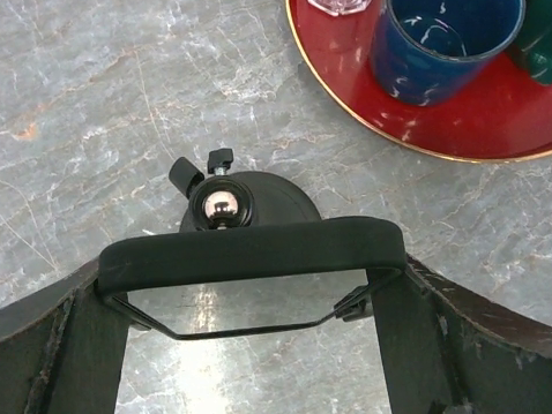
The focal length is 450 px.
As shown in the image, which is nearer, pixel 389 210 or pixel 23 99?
pixel 389 210

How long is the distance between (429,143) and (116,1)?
0.30 meters

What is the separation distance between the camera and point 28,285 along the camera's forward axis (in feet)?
1.14

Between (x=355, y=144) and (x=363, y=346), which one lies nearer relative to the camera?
(x=363, y=346)

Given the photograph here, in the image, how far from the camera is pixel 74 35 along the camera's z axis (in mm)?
387

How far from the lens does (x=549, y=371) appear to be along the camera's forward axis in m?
0.06

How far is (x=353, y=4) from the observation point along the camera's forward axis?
37.3 cm

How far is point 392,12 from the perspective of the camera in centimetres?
28.6

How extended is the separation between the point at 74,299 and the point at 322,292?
2.68 inches

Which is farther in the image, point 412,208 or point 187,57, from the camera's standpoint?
point 187,57

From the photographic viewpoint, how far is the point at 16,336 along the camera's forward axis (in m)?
0.07

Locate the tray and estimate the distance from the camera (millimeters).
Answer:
(486,132), 360 millimeters

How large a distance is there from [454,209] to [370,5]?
0.19 meters

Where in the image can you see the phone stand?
(261, 201)

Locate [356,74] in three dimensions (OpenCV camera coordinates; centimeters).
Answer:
(6.6, -10.9, 37.0)

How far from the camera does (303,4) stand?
383 mm

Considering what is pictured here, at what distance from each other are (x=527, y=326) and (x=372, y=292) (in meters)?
0.06

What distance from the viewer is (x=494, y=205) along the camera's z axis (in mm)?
353

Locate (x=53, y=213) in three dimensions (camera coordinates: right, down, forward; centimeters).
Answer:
(-17.9, 0.6, 35.8)
